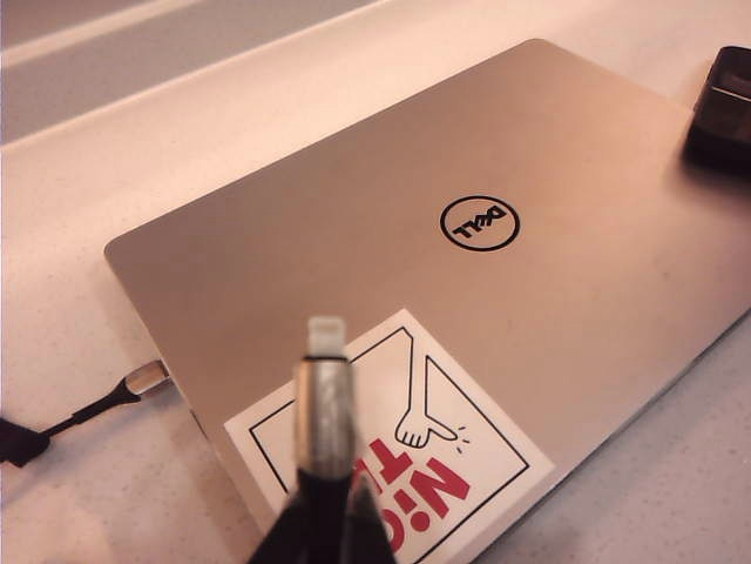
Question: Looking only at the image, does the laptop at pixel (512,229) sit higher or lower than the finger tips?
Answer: The laptop at pixel (512,229) is higher in the image.

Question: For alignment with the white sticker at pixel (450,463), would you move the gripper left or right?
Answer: To center on the white sticker at pixel (450,463), the arm must translate right.

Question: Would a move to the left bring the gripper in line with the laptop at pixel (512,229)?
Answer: nope

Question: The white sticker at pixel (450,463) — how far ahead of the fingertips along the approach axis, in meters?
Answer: The remaining forward travel before the fingers are even with the white sticker at pixel (450,463) is 0.075m.

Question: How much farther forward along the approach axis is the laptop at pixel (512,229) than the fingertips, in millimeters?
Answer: The along-axis distance from the fingertips to the laptop at pixel (512,229) works out to 183mm.

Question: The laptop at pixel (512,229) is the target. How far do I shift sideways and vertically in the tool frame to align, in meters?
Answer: The alignment correction needed for the laptop at pixel (512,229) in gripper coordinates is 0.071m right and 0.027m down.

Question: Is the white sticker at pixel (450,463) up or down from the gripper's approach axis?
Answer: For pointing at the white sticker at pixel (450,463), the required vertical shift in the gripper's frame is down.

